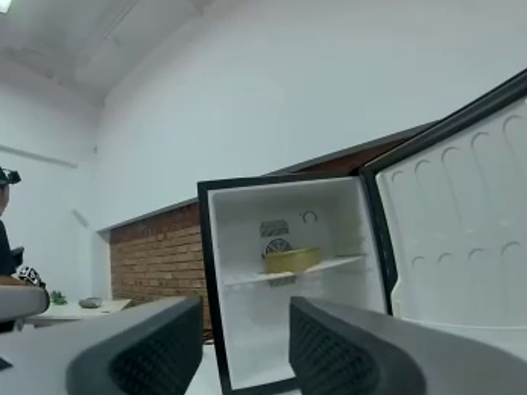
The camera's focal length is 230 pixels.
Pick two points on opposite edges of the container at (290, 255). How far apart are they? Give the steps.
True span ≈ 13.6 cm
Opposite edges: (264, 265), (320, 258)
Apparent span = √((320 − 264)² + (265 − 258)²) = 56 px
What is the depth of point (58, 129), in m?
2.037
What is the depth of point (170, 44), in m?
1.872
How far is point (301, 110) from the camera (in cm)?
108.1
